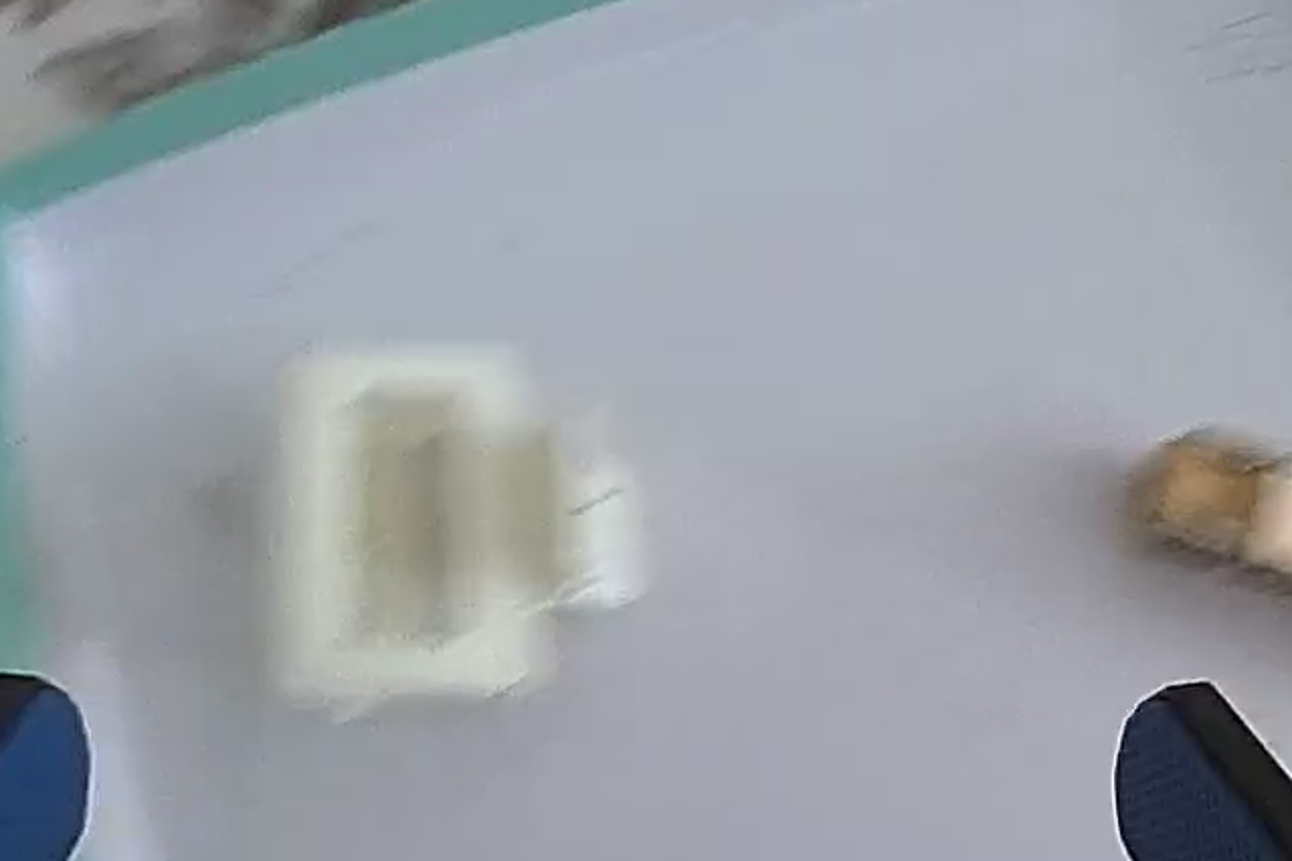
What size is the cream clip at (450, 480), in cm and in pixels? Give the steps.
True size ≈ 5.2 cm
Edges: (448, 346), (454, 697)
Size in the image = √((454 - 448)² + (697 - 346)²) = 351 px
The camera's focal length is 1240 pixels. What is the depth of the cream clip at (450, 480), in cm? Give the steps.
Distance = focal length × true size / size in the image = 1240 × 5.2 / 351 = 18.4 cm
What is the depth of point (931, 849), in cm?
16.9
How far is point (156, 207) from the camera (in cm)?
22.7
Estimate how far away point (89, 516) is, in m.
0.209
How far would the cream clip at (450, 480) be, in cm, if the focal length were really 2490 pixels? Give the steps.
Distance = focal length × true size / size in the image = 2490 × 5.2 / 351 = 36.9 cm
